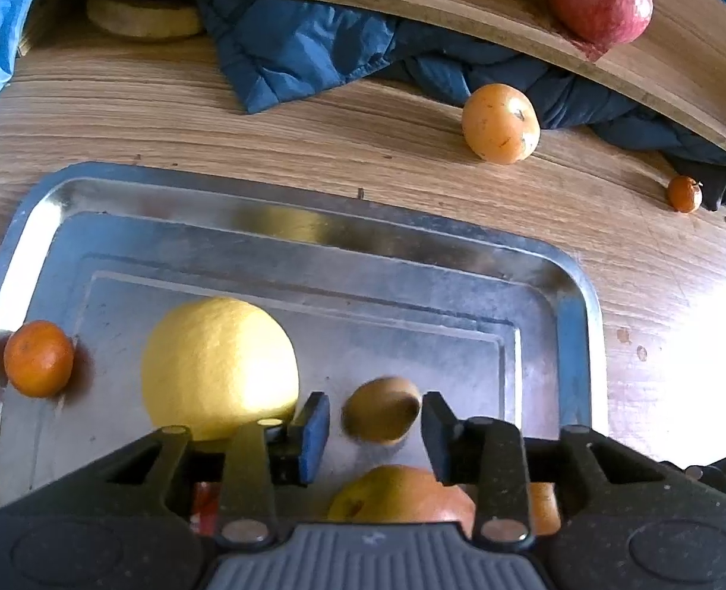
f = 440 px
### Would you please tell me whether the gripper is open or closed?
It is open.

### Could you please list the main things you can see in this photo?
I can see a metal tray, several fruits, dark blue quilted fabric, wooden surfaces and a black gripper.

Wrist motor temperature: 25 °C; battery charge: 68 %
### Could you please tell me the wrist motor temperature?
25 °C

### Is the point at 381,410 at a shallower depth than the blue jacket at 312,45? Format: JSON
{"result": true}

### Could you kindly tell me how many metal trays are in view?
There is one metal tray in view.

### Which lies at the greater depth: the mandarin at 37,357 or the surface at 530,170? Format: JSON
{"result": "surface at 530,170"}

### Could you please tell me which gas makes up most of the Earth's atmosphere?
Nitrogen makes up most of the Earth's atmosphere.

